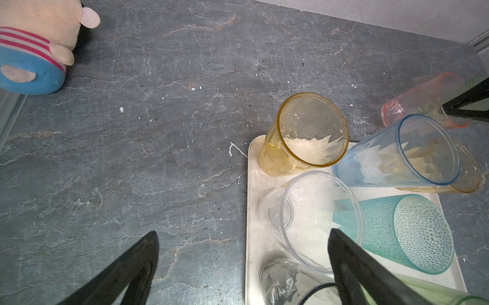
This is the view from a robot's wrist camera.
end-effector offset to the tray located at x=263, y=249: right 1 in / down 7 in / forward 4 in
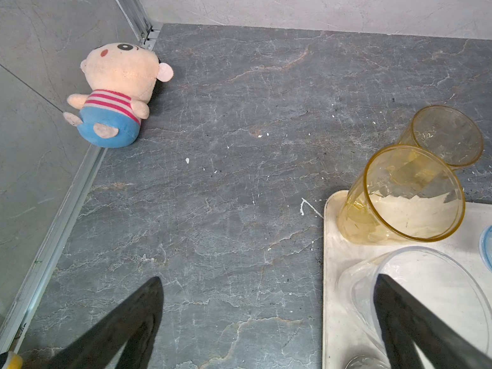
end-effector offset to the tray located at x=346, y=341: right 4 in / down 8 in / forward 3 in
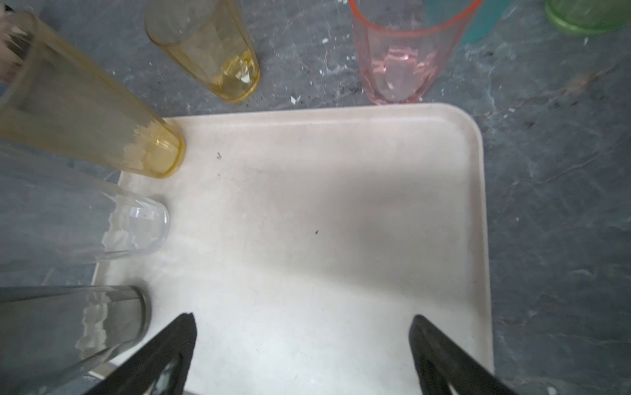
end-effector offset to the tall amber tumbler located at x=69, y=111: left 7 in / up 3 in / forward 4 in
